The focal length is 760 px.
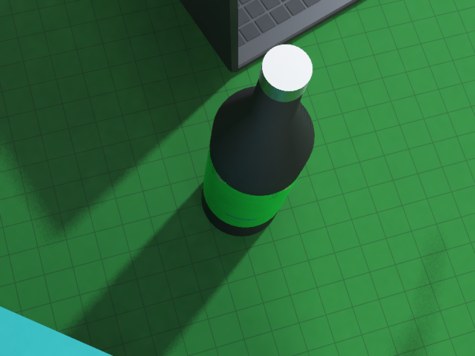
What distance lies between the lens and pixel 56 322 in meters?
0.685

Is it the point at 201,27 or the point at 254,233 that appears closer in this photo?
the point at 254,233

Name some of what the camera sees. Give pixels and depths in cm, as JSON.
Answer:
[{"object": "bottle", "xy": [259, 145], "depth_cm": 51.5}]

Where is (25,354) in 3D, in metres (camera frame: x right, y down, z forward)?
(-0.102, 0.085, 0.363)

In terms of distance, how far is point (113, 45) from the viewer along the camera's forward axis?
76.7 centimetres

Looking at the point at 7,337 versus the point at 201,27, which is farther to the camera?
the point at 201,27

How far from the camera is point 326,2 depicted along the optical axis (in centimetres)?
78.9

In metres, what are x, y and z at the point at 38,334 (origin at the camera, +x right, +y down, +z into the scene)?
(-0.097, 0.076, 0.366)

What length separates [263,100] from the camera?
0.469m

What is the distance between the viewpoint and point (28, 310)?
2.250 ft

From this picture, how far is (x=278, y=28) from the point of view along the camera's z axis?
775 mm

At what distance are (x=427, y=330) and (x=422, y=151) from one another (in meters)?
0.178

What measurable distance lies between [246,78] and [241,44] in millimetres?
35

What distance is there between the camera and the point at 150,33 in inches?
30.48

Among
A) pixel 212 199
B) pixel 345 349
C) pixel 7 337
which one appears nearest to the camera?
pixel 7 337

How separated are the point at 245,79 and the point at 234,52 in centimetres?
5.9

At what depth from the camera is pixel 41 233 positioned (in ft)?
2.318

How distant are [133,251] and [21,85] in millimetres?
201
